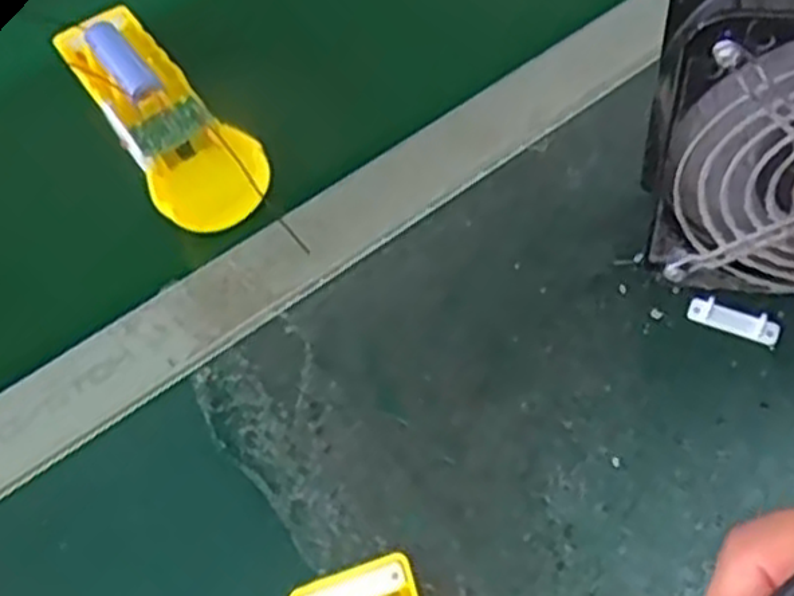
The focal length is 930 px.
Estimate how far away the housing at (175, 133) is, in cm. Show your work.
Edge pixels: (64, 29), (249, 215)
Actual span: about 12.8 cm
Span in pixels = sqrt((249 - 64)^2 + (215 - 29)^2) = 262 px
Distance from the camera = focal length * actual span / span in pixels = 930 * 12.8 / 262 = 45.4 cm
